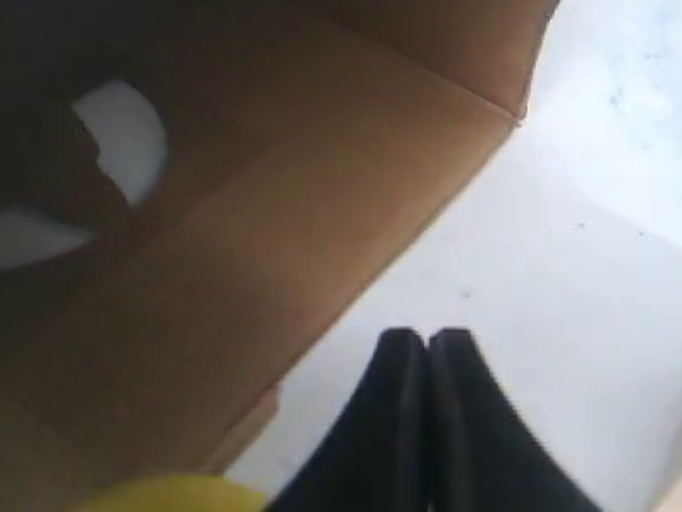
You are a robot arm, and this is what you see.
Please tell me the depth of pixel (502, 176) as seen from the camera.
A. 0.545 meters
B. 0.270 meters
B
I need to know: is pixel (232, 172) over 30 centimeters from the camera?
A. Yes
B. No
B
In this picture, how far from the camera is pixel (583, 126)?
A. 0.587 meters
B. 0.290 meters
B
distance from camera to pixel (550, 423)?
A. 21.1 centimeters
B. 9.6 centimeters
A
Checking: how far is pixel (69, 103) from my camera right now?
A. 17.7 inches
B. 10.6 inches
B
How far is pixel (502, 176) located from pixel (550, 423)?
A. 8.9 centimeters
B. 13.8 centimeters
A
